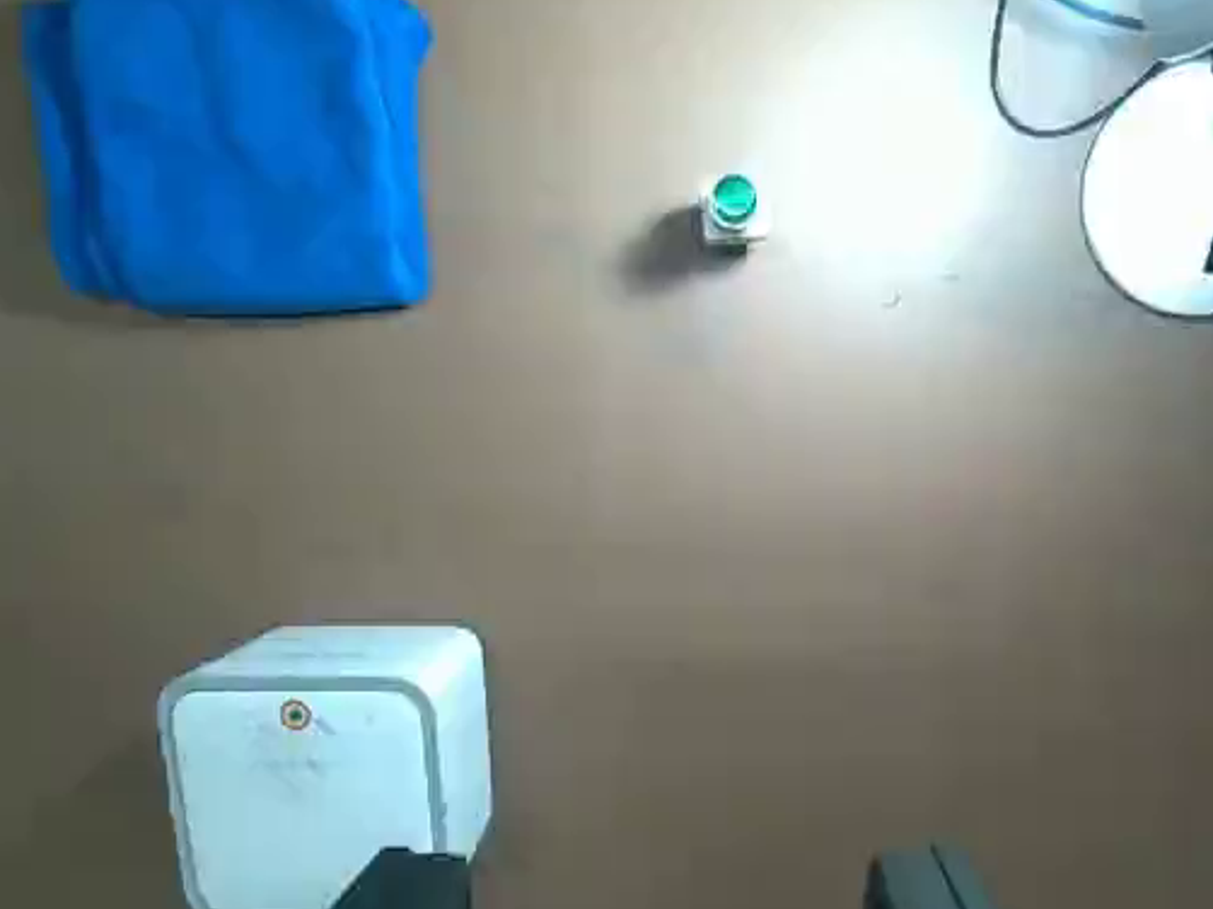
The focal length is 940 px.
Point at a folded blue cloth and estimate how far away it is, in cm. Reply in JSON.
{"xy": [223, 146], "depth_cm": 50.9}
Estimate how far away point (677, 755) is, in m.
0.622
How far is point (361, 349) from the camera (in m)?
0.564
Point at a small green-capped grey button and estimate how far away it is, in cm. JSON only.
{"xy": [730, 209], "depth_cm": 46.9}
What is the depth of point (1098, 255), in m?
0.543
